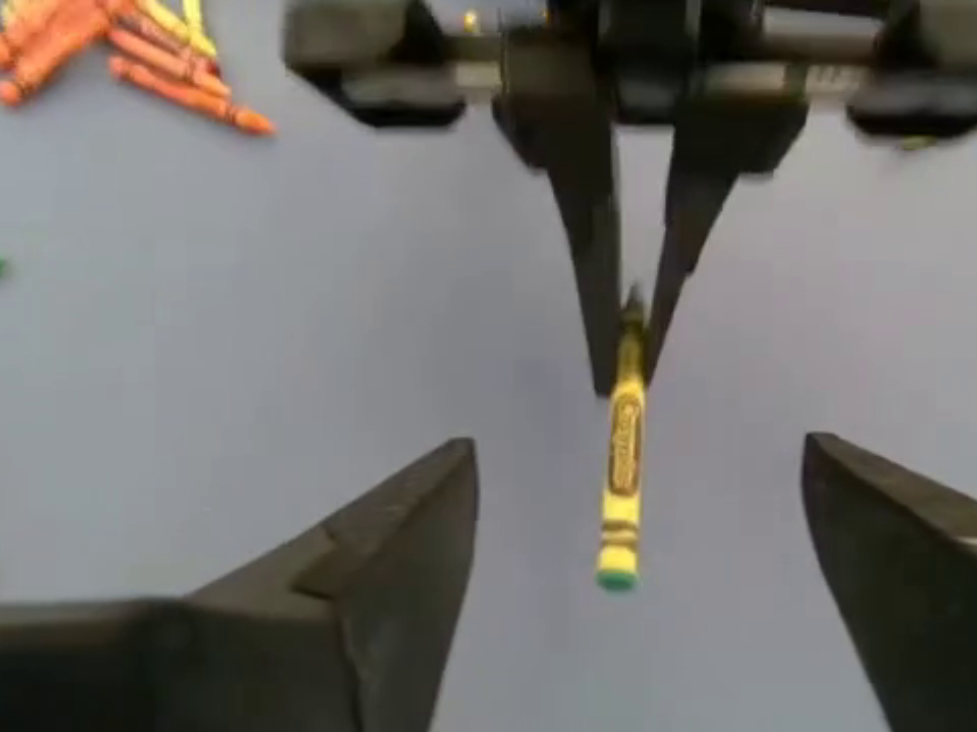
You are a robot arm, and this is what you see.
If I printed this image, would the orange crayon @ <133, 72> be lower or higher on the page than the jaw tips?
higher

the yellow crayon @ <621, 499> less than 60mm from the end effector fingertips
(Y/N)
Y

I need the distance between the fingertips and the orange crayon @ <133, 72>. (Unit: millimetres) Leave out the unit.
355

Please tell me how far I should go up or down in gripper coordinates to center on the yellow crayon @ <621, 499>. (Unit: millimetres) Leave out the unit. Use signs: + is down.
28

